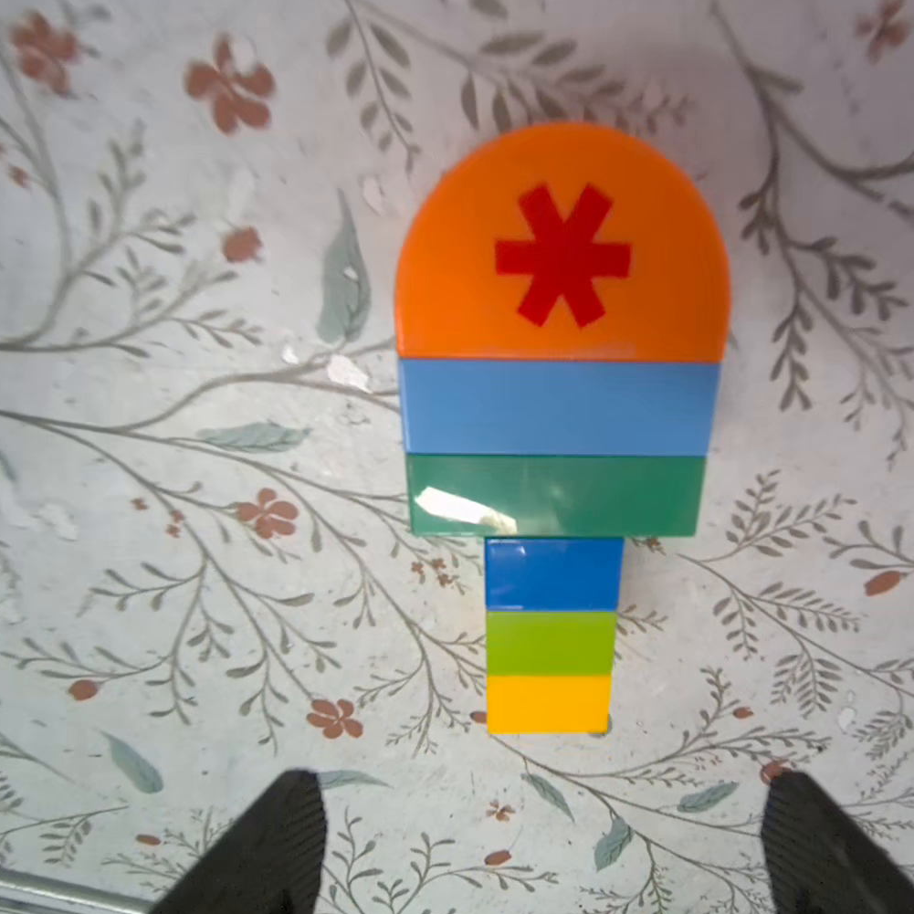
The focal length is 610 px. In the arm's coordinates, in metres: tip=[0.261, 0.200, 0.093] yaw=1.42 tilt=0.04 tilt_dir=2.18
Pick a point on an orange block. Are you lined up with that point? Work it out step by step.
Orange block: at (655, 315)
Where the gripper would land: (539, 591)
Offset right in the picture ≈ 0.021 m
Offset up in the picture ≈ 0.061 m
Picture right, in the arm's axes = (cos(yaw), sin(yaw)) = (cos(1.42), sin(1.42)) = (0.150, 0.989)
Picture up, in the arm's axes = (-sin(yaw), cos(yaw)) = (-0.989, 0.150)
Move = offset right * picture right + offset up * picture up = 0.021 * (0.150, 0.989) + 0.061 * (-0.989, 0.150) = (-0.057, 0.030) m
Target = tip + move = (0.261, 0.200) + (-0.057, 0.030) = (0.204, 0.230) m
Distance to move = sqrt((-0.057)^2 + 0.030^2) = 0.064 m
Lined up (within 0.02 m)? 0.064 >= 0.02, so no
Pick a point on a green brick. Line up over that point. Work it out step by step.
Green brick: at (563, 498)
Where the gripper would land: (539, 591)
Offset right in the picture ≈ 0.005 m
Offset up in the picture ≈ 0.026 m
Picture right, in the arm's axes = (cos(yaw), sin(yaw)) = (cos(1.42), sin(1.42)) = (0.150, 0.989)
Picture up, in the arm's axes = (-sin(yaw), cos(yaw)) = (-0.989, 0.150)
Move = offset right * picture right + offset up * picture up = 0.005 * (0.150, 0.989) + 0.026 * (-0.989, 0.150) = (-0.025, 0.009) m
Target = tip + move = (0.261, 0.200) + (-0.025, 0.009) = (0.236, 0.209) m
Distance to move = sqrt((-0.025)^2 + 0.009^2) = 0.027 m
Lined up before the move (within 0.02 m)? 0.027 >= 0.02, so no
